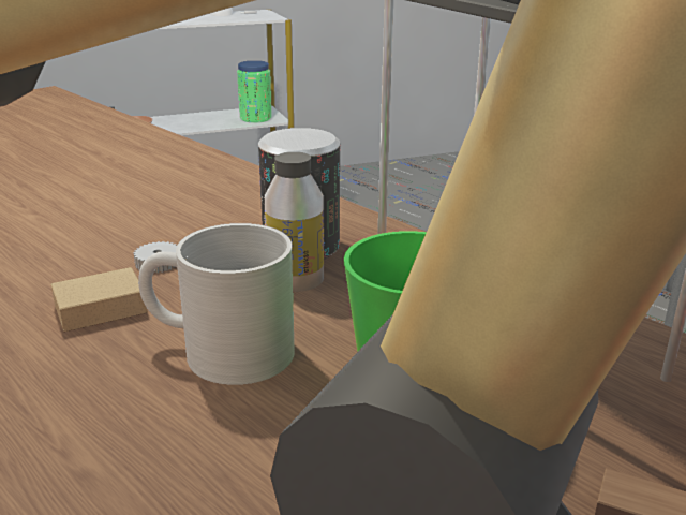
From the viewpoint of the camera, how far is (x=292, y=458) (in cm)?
30.2

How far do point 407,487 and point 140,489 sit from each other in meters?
0.219

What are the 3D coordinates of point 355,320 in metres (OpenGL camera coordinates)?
(0.008, -0.041, -0.486)

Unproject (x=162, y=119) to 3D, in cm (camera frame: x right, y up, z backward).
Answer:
(-49.0, 37.4, -204.0)

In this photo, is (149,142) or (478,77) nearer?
(478,77)

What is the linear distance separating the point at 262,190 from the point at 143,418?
0.261 m

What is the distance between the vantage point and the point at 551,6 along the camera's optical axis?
21.5 centimetres

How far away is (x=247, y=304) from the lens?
19.76 inches

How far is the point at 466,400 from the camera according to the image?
0.270 metres

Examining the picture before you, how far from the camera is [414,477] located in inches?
10.78

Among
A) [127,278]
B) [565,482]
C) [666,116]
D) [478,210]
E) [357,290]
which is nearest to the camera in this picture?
[666,116]

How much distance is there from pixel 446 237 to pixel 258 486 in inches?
9.52

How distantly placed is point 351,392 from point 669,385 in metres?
0.337

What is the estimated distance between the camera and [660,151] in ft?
0.689

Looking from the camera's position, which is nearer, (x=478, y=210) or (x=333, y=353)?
(x=478, y=210)

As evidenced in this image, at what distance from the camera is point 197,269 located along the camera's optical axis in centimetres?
49.4

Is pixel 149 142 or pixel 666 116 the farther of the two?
pixel 149 142

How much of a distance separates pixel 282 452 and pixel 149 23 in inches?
6.77

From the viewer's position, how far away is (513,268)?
24.2 centimetres

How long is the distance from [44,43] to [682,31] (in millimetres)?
217

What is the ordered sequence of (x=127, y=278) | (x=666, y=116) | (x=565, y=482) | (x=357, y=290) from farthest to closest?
1. (x=127, y=278)
2. (x=357, y=290)
3. (x=565, y=482)
4. (x=666, y=116)

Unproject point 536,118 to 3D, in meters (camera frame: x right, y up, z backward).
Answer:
(0.057, 0.041, -0.222)

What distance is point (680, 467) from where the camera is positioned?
0.456 metres
